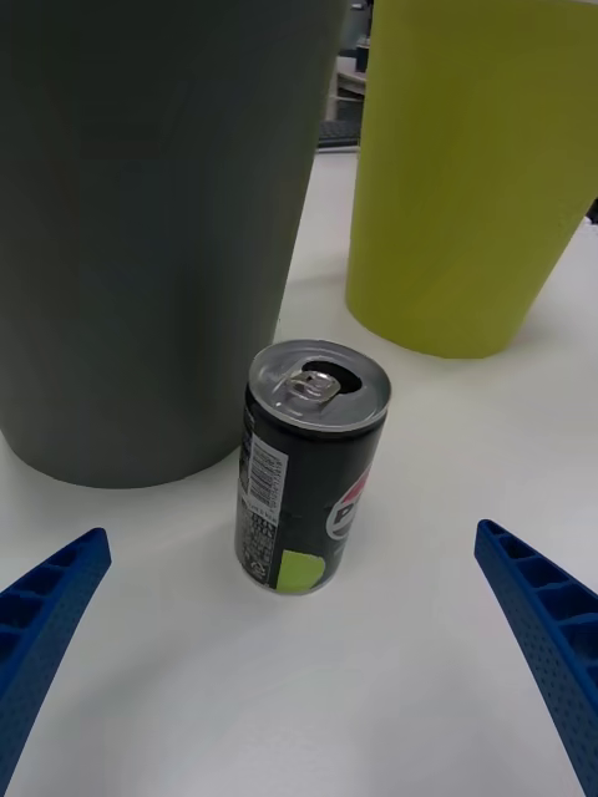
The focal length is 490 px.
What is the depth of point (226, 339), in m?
0.219
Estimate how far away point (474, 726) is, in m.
0.186
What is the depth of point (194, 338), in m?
0.207
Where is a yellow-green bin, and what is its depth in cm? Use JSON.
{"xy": [470, 167], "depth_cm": 29.8}
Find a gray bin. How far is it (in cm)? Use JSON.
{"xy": [151, 224], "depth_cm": 16.2}
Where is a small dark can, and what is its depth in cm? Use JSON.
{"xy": [308, 483], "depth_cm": 17.3}
